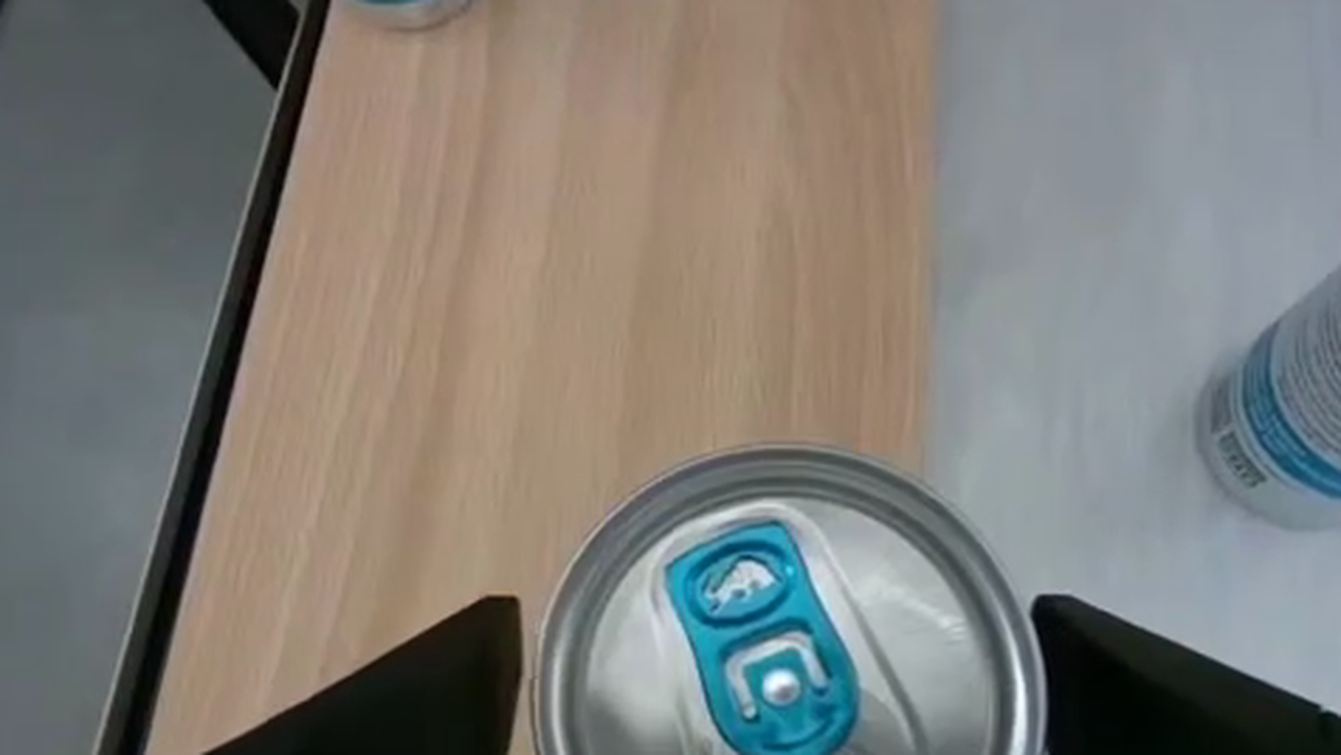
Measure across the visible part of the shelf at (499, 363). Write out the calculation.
Actual size ≈ 18.9 cm
Endpoints: (242, 359), (924, 372)
Size in the image = √((924 - 242)² + (372 - 359)²) = 682 px
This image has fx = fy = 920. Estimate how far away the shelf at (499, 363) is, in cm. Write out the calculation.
Depth = focal length · actual size / size in the image = 920 · 18.9 / 682 = 25.5 cm
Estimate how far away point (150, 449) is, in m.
1.27
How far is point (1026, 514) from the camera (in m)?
0.27
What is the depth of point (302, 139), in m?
0.28
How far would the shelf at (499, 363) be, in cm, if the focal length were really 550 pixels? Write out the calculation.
Depth = focal length · actual size / size in the image = 550 · 18.9 / 682 = 15.2 cm
